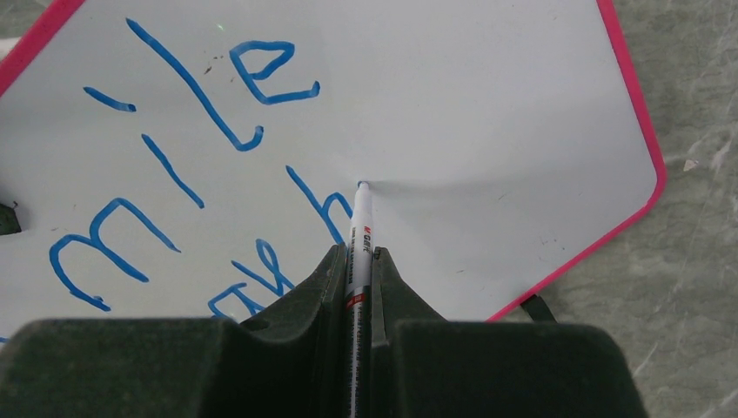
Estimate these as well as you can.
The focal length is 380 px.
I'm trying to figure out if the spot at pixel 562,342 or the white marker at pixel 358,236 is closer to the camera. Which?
spot at pixel 562,342
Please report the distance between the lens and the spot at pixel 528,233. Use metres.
0.231
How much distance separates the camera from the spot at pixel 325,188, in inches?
7.2
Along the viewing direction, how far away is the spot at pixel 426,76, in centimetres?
16.6
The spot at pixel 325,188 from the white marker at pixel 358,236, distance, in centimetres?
5.0
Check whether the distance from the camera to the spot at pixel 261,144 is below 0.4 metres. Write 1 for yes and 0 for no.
1
